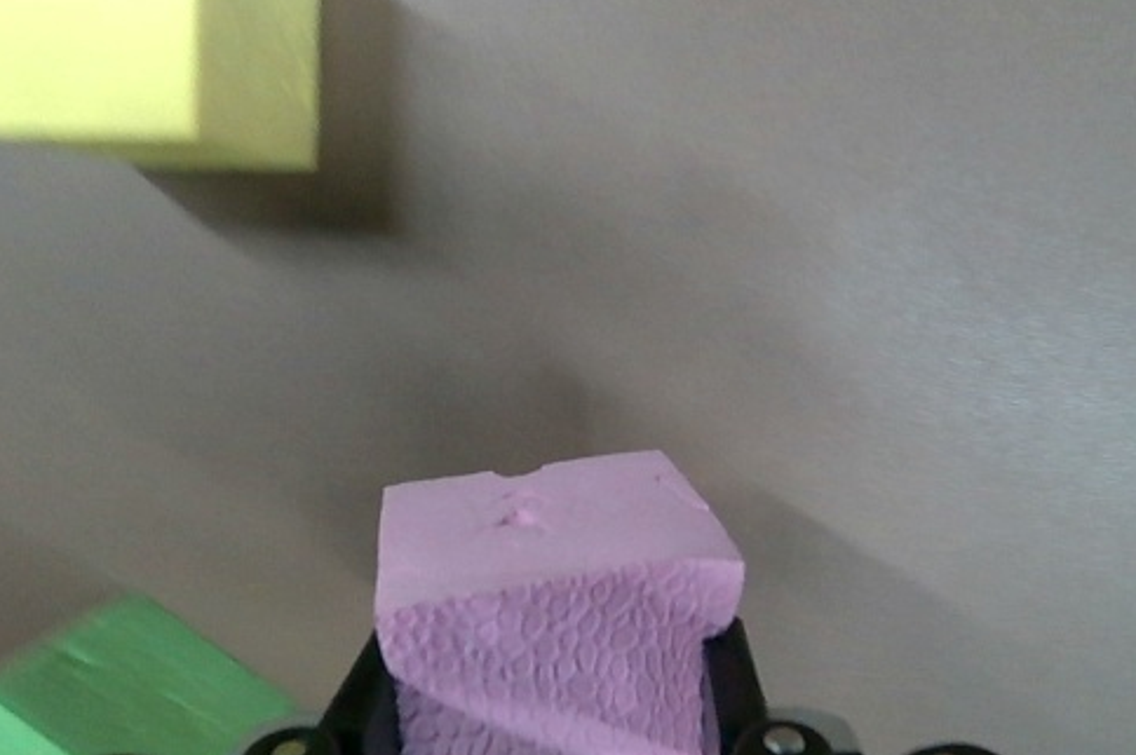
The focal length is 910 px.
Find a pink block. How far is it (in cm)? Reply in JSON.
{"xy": [550, 601], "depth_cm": 13.6}
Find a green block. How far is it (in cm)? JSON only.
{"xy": [127, 683], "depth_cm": 23.9}
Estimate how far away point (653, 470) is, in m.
0.189
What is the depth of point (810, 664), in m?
0.244
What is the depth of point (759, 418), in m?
0.242
